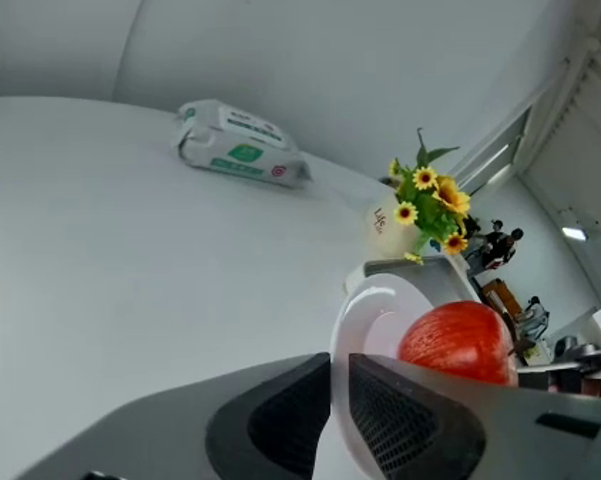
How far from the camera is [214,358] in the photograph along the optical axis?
14.1 centimetres

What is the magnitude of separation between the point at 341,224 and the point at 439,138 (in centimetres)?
101.0

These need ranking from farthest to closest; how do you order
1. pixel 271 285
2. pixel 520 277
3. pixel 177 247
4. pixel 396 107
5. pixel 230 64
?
1. pixel 520 277
2. pixel 396 107
3. pixel 230 64
4. pixel 271 285
5. pixel 177 247

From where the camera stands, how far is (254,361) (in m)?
0.15

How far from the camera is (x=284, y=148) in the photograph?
291 millimetres

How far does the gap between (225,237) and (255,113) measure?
15.39 inches

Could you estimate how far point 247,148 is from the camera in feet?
0.82

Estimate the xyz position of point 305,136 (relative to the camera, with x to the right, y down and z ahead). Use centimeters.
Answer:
(0.9, -30.1, 59.7)

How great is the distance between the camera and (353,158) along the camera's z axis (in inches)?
30.91

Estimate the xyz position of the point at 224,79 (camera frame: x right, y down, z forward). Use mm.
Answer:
(-160, -321, 377)

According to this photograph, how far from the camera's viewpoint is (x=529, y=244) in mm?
3176

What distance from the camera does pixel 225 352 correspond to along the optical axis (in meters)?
0.15

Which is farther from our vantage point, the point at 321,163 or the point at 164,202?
the point at 321,163

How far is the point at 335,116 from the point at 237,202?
1.589 feet

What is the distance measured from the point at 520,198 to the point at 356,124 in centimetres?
532.4

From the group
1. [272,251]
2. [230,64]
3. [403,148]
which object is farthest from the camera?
[403,148]

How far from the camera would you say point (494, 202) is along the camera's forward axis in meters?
3.73

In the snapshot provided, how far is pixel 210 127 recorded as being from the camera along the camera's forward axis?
22.8cm

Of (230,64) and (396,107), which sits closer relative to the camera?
(230,64)

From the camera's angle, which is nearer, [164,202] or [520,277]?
[164,202]

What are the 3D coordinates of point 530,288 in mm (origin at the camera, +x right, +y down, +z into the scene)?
(5140, 1032, 3162)

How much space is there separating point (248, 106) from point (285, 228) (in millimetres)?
355

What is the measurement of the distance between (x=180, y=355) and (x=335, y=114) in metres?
0.65
